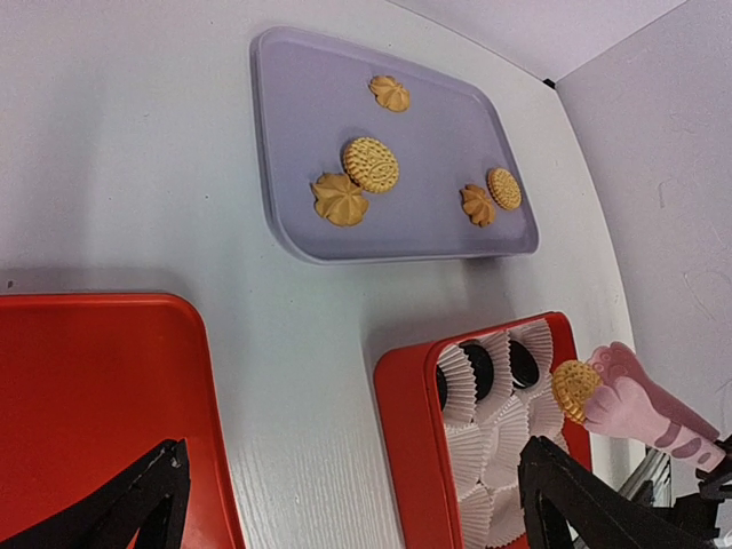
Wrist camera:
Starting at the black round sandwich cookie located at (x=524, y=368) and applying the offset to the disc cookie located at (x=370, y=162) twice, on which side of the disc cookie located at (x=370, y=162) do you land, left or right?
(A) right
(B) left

(B)

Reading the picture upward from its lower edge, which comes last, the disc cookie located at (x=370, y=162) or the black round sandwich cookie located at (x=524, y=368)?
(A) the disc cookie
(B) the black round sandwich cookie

(A)

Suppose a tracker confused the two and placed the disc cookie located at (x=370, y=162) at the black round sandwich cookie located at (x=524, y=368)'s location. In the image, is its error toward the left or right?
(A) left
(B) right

(B)

